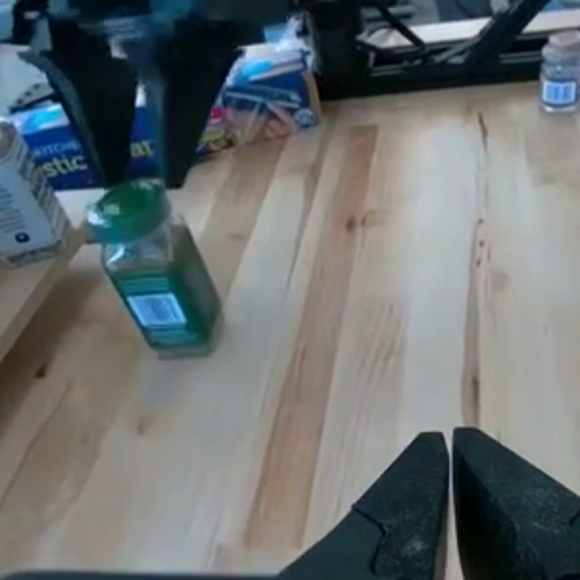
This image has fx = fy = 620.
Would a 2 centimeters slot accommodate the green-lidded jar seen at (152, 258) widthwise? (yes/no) no
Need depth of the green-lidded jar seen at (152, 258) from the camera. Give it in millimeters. 346 millimeters
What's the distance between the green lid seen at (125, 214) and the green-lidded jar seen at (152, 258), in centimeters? 2.7 centimeters
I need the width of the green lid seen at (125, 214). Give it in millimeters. 42 millimeters
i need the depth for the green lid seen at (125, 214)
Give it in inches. 13.1 inches
